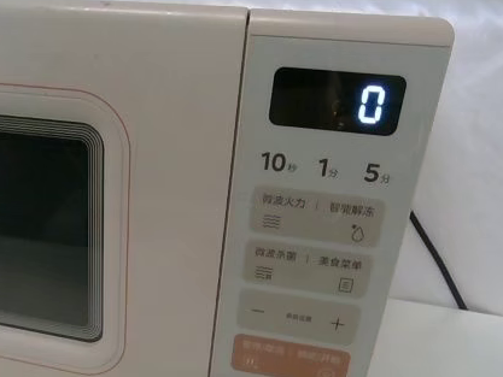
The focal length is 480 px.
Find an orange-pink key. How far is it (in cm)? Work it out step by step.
Location: (292, 364)
Edge pixels: (233, 351), (347, 370)
Size in pixels = √((347 − 233)² + (370 − 351)²) = 116 px
Actual size ≈ 5.9 cm
Depth = focal length × actual size ÷ size in pixels = 480 × 5.9 ÷ 116 = 24.4 cm
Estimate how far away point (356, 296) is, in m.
0.226
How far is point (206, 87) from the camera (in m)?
0.207
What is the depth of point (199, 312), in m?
0.248
